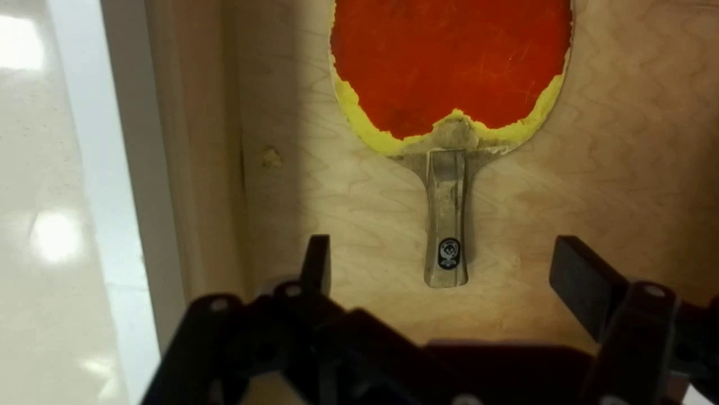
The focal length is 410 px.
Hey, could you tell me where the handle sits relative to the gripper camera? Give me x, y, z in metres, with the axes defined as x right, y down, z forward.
[0.059, 0.011, 0.287]
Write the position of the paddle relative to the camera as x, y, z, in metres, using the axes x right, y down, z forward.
[0.055, -0.045, 0.268]
